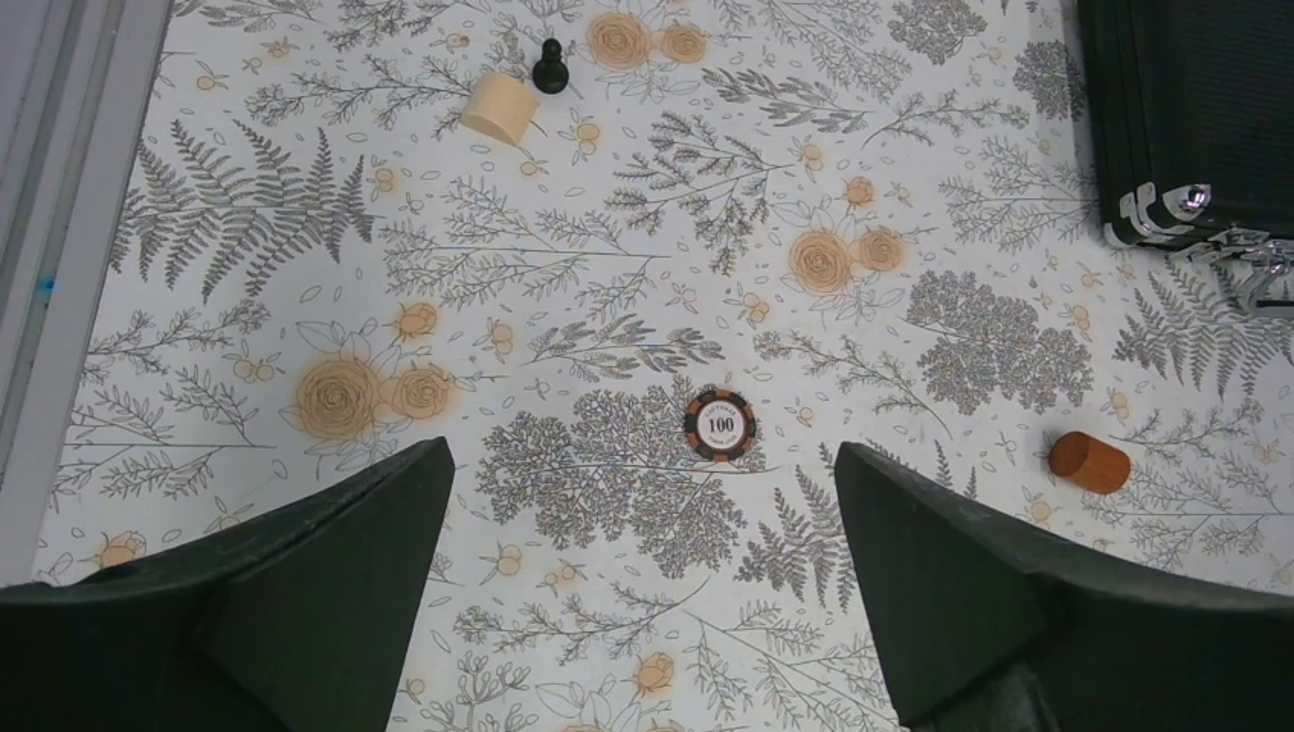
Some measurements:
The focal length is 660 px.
If the arm must approach the brown block @ (1088, 462) from the side without crossing over the pale wooden block @ (498, 107) in the image, should it come from the left or right? right
Which way should the camera pan to bring the black briefcase to the centre of the view, left or right? right
Relative to the brown block @ (1088, 462), is the camera's pointing error a leftward one? yes
If a vertical line is drawn on the image halfway between the poker chip @ (721, 426) and the black briefcase, is the poker chip @ (721, 426) to its left or right? left
